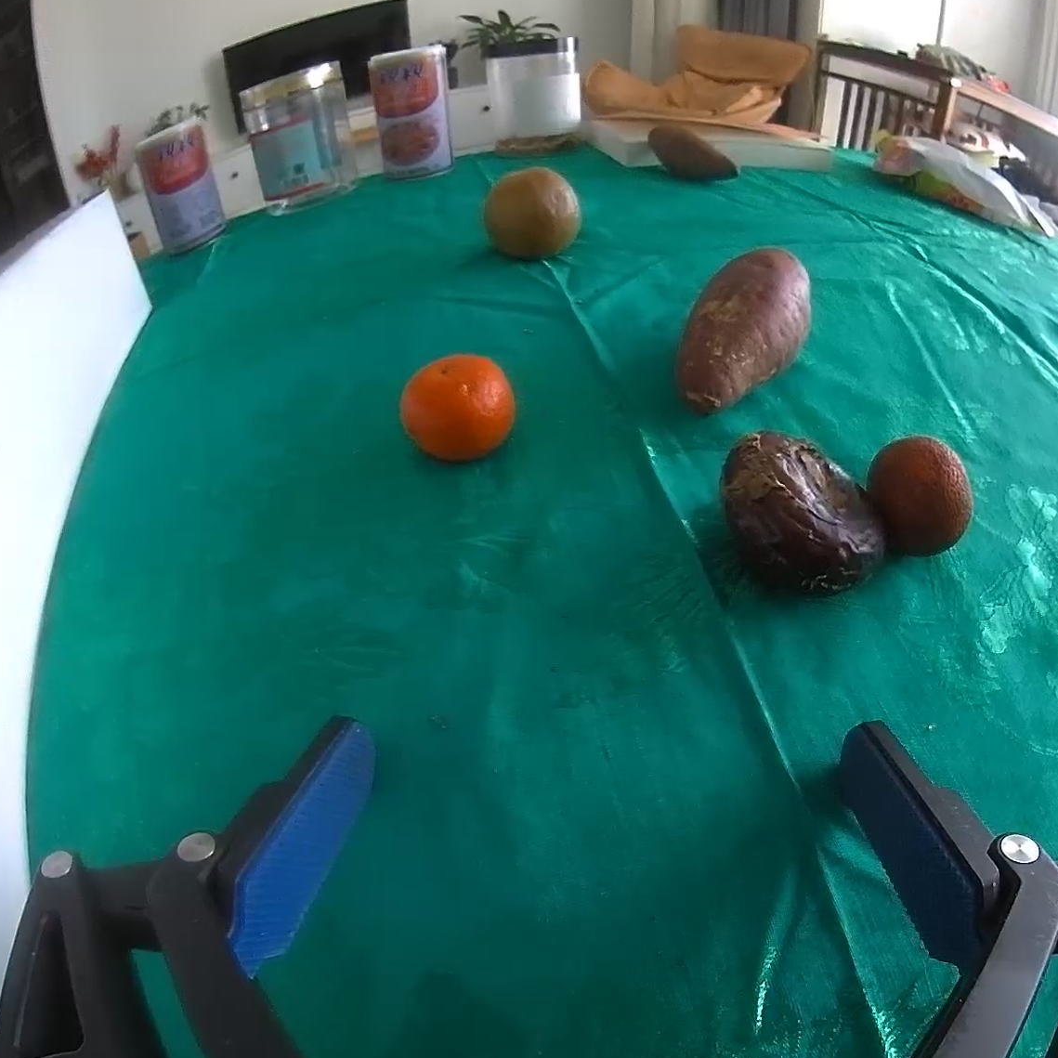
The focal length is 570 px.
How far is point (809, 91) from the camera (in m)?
1.641
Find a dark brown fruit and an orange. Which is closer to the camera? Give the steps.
Dark brown fruit: pixel (804, 525), depth: about 12.1 cm
Orange: pixel (459, 399), depth: about 15.0 cm
Compare the depths: 12.1 < 15.0
Closer to the camera: dark brown fruit
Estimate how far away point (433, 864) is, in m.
0.099
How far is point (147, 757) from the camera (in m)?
0.106
